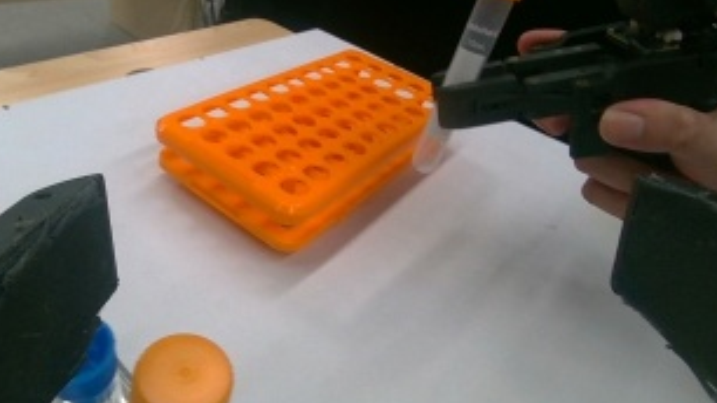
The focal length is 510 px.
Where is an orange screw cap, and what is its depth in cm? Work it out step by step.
Position in the image: (183, 371)
Opposite edges: (131, 381), (228, 400)
Size in the image = √((228 - 131)² + (400 - 381)²) = 99 px
Physical size ≈ 2.0 cm
Distance = focal length × physical size / size in the image = 510 × 2.0 / 99 = 10.3 cm
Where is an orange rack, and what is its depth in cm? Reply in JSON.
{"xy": [287, 148], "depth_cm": 33.3}
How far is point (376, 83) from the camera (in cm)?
44.4
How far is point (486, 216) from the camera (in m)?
0.395
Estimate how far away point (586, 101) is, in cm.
23.7
